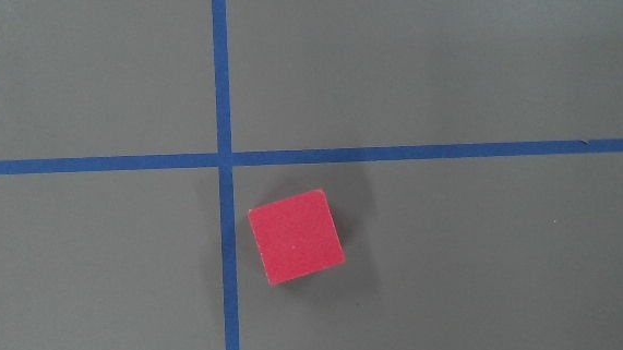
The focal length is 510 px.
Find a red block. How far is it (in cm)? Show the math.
Position in the image: (292, 228)
Endpoints: (259, 248), (334, 224)
Size in the image = √((334 − 259)² + (248 − 224)²) = 79 px
Real size ≈ 4.8 cm
Distance from the camera = focal length × real size ÷ size in the image = 510 × 4.8 ÷ 79 = 31.0 cm
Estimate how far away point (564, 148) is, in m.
0.372
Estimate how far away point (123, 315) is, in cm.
35.7
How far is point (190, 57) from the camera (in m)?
0.358
